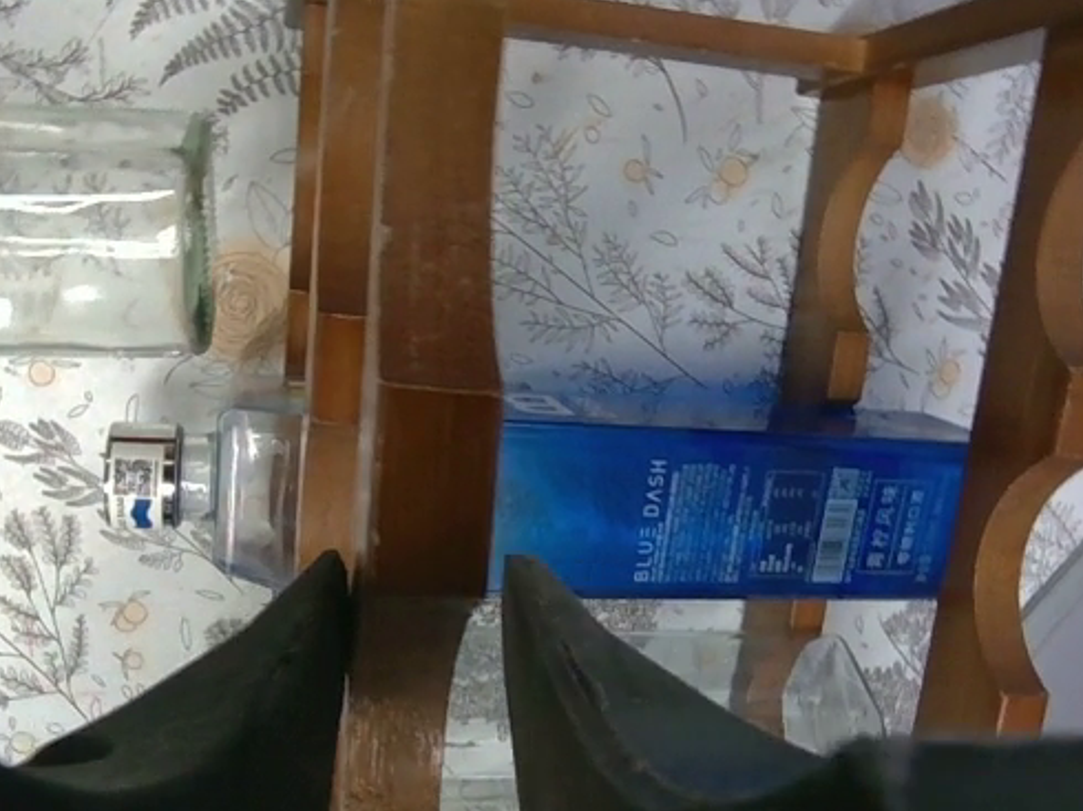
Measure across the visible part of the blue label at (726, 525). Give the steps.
Actual size ≈ 5.7 cm
Opposite edges: (725, 598), (728, 432)
Size in pixels = √((728 - 725)² + (598 - 432)²) = 166 px
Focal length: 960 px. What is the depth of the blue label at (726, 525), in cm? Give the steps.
Distance from the camera = focal length × actual size / size in pixels = 960 × 5.7 / 166 = 33.0 cm
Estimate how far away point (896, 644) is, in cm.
44.9
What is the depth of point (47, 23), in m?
0.328
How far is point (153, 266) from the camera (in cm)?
22.6
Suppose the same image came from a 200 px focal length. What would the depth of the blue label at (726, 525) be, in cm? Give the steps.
Distance from the camera = focal length × actual size / size in pixels = 200 × 5.7 / 166 = 6.9 cm
